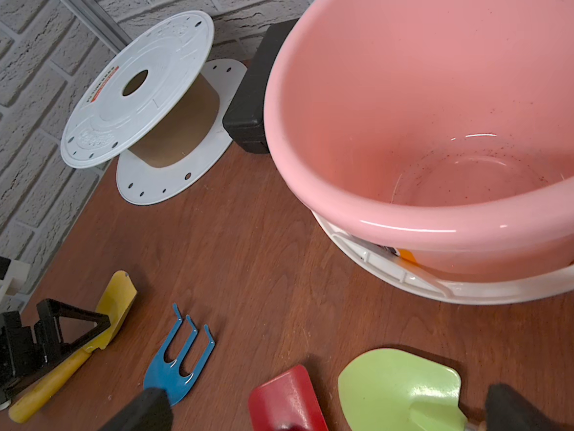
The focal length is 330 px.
Q: Turning the camera which way, right or left, would succeed in moving the green trowel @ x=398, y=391 toward the centre of the frame?
A: Right.
Q: Which way, right or left, should the green trowel be pushed, as seen from the camera, to bring it to the middle of the picture?
A: Left.
